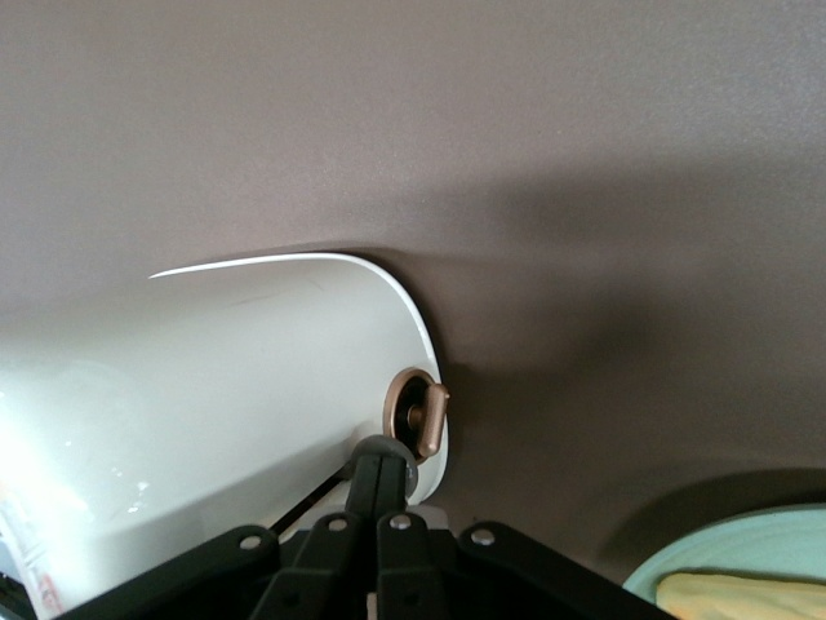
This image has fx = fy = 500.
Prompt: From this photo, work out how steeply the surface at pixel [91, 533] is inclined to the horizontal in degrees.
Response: ~43°

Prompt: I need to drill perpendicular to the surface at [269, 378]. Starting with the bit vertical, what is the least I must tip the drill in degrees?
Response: ~86°

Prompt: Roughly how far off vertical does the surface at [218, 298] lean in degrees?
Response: ~1°

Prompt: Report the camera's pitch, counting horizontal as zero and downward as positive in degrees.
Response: ~56°

